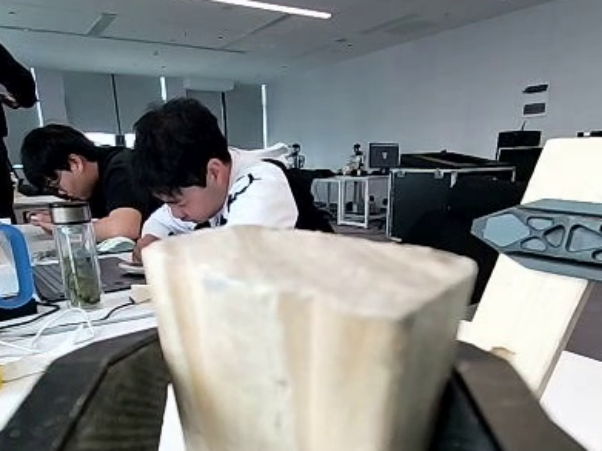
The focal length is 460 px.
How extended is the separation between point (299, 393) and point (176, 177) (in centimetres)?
98.3

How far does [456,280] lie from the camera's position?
6.6 cm

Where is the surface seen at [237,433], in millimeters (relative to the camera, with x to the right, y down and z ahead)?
(-10, 33, 69)

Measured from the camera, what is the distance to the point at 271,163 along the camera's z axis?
1.092 m

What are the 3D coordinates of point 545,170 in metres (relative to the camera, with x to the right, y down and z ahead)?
(0.095, -0.020, 0.195)

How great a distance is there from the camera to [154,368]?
0.078 m

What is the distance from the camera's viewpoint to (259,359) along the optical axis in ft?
0.212

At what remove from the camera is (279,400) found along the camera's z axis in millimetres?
65

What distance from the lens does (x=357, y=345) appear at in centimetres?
5.9

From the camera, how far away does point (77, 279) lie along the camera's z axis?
0.794 m

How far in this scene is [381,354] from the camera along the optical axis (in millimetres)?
59

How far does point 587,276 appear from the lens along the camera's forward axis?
16.9 cm

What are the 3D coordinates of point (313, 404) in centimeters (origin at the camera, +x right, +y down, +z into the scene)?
(0.2, 2.5, 6.3)
